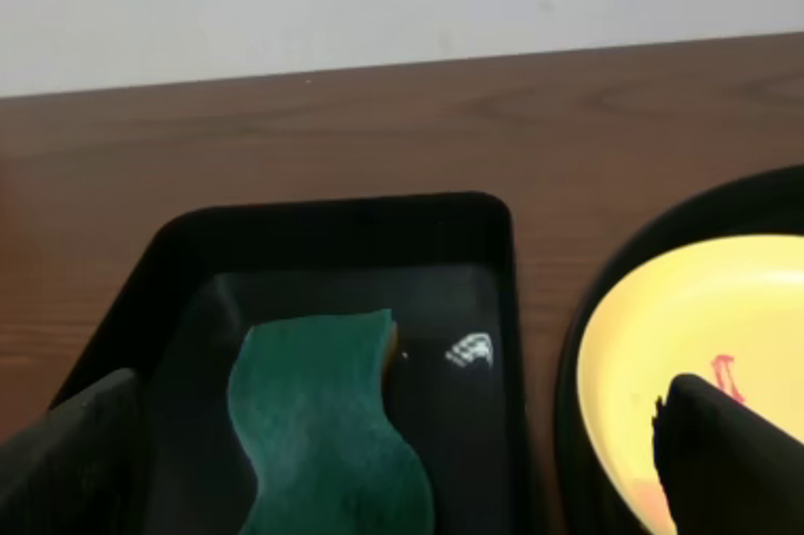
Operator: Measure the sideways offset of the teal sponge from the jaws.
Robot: 0.8 in left
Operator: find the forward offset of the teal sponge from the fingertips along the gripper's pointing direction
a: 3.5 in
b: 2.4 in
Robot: a: 3.5 in
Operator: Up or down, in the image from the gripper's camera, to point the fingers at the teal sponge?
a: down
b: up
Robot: a: down
